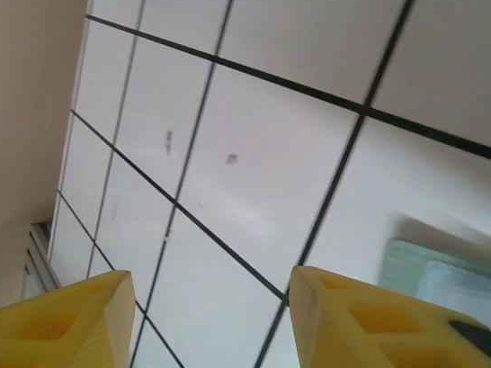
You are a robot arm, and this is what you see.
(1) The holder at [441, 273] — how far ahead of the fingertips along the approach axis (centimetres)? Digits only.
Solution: 2.7
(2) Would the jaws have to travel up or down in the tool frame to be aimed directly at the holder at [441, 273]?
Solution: down
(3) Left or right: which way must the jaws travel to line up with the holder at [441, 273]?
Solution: right
